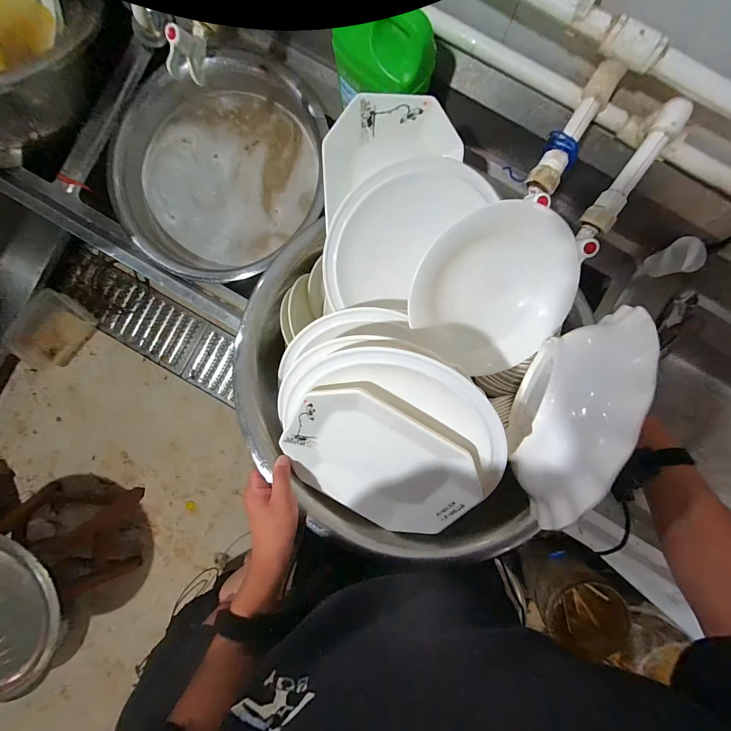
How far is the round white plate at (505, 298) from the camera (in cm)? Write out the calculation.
Edges: (495, 203), (495, 373)
True size: about 23.5 cm
Apparent size = 373 - 203 = 170 px
Focal length: about 320 px
Depth = focal length * true size / apparent size = 320 * 23.5 / 170 = 44.2 cm
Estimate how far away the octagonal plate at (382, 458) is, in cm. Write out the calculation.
Edges: (303, 399), (479, 503)
True size: about 28.2 cm
Apparent size = sqrt((479 - 303)^2 + (503 - 399)^2) = 204 px
Depth = focal length * true size / apparent size = 320 * 28.2 / 204 = 44.2 cm
